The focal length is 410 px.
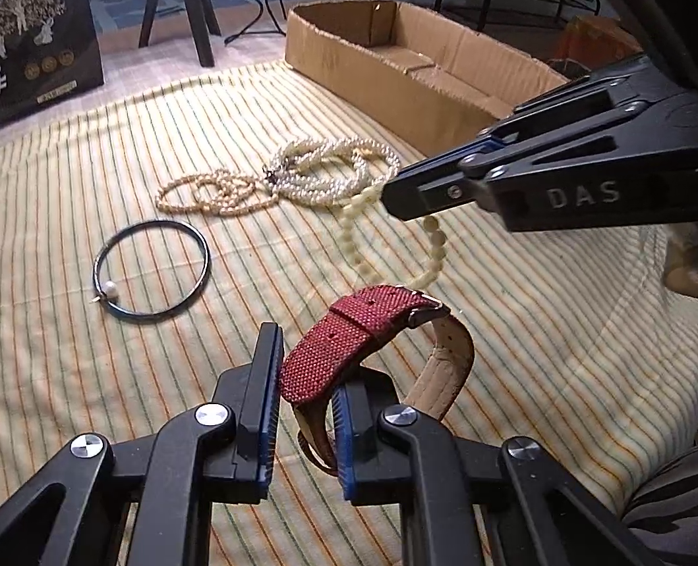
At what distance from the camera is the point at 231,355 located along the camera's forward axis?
187 mm

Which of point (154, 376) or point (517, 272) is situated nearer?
point (154, 376)

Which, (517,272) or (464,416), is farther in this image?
(517,272)

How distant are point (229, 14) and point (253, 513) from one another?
0.631 m

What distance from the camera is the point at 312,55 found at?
0.330m

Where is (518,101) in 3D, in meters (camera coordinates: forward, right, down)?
(0.367, 0.182, -0.181)

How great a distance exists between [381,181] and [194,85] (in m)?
0.210

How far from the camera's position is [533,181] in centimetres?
9.7

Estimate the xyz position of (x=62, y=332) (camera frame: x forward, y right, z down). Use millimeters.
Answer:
(173, -147, 30)

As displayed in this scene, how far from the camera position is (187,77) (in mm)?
348

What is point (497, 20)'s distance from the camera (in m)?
1.824

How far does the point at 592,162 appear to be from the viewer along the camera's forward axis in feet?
0.268

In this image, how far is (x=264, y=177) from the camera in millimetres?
255

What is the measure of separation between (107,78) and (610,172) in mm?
459

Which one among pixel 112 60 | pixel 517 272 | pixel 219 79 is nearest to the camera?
pixel 517 272

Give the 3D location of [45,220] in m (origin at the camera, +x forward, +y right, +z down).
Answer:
(0.214, -0.201, -0.037)

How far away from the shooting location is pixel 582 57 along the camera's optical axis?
1340 mm

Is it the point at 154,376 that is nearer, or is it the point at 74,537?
the point at 74,537

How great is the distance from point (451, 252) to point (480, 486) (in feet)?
0.624

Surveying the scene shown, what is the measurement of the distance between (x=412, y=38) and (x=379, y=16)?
0.048 meters

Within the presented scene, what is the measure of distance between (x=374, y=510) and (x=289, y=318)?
0.103m

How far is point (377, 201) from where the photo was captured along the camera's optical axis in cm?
26.4

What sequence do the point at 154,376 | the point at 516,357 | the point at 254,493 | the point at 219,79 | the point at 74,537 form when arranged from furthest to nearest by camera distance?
the point at 219,79, the point at 516,357, the point at 154,376, the point at 254,493, the point at 74,537
